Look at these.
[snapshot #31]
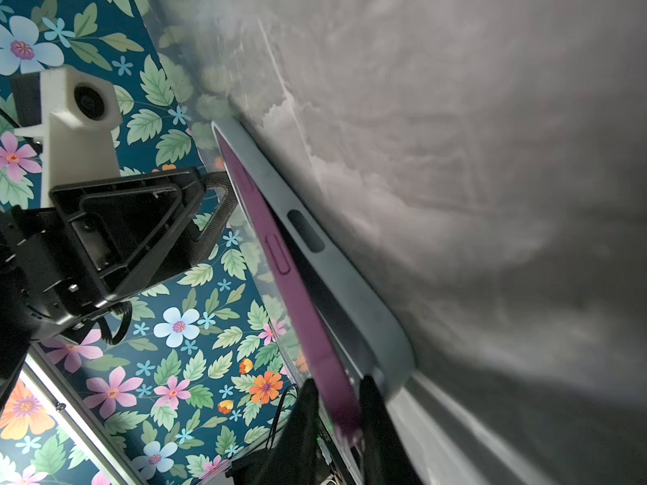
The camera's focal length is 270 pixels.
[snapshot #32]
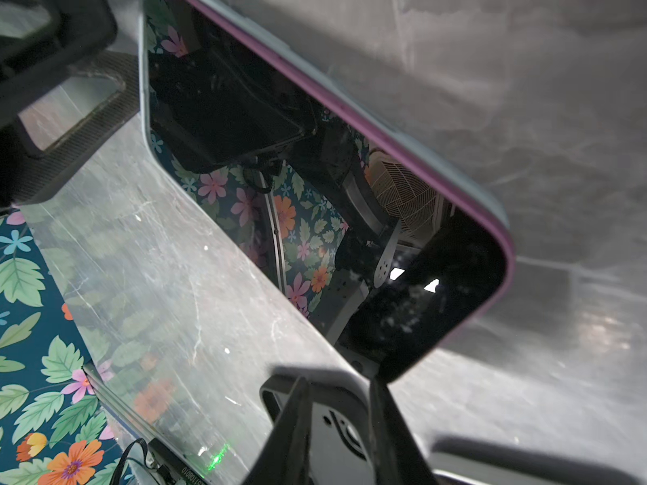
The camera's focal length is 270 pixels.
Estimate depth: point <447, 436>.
Maybe 11.3 cm.
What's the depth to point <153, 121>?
Roughly 11.1 cm from the viewpoint.
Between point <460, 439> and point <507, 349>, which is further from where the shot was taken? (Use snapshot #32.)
That would be point <460, 439>.
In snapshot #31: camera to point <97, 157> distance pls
I'd estimate 20.0 cm.
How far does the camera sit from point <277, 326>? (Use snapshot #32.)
I'd say 15.0 cm.
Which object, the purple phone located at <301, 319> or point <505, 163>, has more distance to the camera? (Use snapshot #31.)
That's the purple phone located at <301, 319>.
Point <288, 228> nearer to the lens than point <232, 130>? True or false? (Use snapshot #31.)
true
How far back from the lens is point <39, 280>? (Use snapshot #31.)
Looks like 15.4 cm.
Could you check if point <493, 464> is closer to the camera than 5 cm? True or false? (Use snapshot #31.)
false
